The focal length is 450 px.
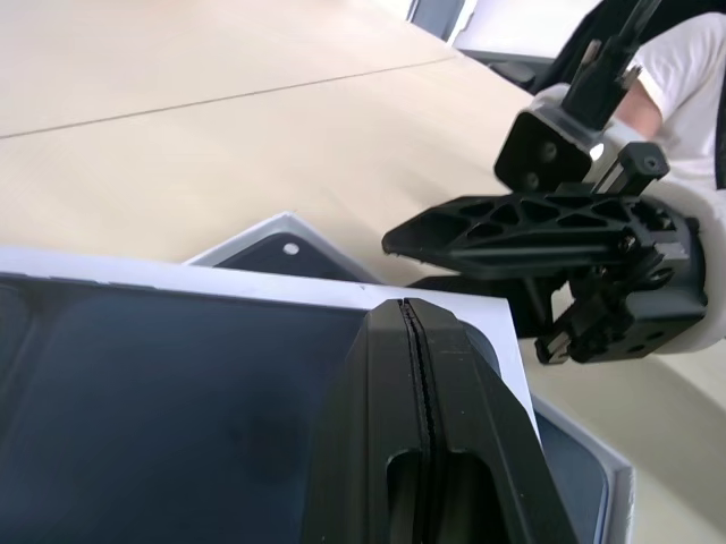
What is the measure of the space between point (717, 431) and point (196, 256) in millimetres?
267

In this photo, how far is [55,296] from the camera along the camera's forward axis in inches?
4.42

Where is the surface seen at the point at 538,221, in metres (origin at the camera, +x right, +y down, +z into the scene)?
(0.056, -0.017, 0.141)

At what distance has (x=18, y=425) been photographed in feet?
0.306

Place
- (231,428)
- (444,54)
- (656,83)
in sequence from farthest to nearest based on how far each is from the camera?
(656,83) > (444,54) > (231,428)

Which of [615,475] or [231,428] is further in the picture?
[615,475]

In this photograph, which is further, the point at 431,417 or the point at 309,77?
the point at 309,77

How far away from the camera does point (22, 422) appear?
94 mm

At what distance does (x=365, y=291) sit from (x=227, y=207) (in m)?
0.116

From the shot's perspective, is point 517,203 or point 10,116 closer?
point 517,203

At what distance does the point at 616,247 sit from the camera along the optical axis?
0.138 meters

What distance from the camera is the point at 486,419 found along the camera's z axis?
2.41 inches

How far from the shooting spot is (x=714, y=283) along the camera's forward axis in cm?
13.9

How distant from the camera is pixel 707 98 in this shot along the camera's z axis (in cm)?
73.7

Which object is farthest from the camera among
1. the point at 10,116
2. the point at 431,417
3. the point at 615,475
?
the point at 10,116

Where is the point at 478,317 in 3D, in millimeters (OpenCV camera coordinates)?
(33, 13, 129)

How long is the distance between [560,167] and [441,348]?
134 mm

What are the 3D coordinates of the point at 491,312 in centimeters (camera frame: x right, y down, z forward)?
(3.8, 1.1, 13.2)

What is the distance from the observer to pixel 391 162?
0.299 meters

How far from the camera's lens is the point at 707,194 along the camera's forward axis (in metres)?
0.147

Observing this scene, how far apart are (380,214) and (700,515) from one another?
0.658ft

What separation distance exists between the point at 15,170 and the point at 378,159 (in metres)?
0.194

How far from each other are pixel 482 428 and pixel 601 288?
0.105m
